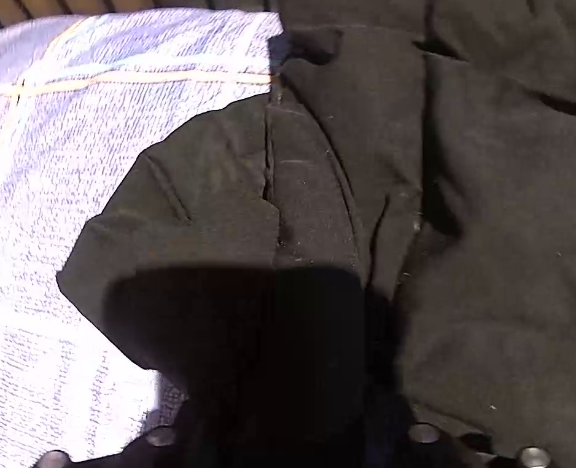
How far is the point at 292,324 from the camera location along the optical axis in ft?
0.375

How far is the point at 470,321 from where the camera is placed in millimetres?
129

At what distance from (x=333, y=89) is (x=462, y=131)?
0.061 meters

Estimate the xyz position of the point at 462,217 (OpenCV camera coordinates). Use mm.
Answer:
(72, -8, 143)

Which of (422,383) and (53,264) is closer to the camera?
(422,383)

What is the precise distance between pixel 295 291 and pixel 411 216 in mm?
61

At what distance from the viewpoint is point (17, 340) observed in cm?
17.0

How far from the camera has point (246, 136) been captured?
0.169 metres

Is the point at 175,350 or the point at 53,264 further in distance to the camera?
the point at 53,264

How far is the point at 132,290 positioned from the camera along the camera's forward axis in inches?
5.23

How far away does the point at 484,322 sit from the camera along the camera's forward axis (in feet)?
0.421

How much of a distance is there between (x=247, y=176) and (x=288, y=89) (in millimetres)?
53

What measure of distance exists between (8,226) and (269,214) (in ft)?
0.580

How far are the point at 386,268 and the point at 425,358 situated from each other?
3.8 centimetres

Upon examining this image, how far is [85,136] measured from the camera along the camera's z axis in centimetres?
20.7

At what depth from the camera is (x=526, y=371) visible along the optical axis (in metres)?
0.119

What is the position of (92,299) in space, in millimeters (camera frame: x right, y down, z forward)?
(-78, 25, 135)

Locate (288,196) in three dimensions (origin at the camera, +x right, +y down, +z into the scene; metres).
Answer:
(0.000, -0.015, 0.148)

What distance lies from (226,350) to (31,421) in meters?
0.146

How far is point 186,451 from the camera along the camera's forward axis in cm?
7.1
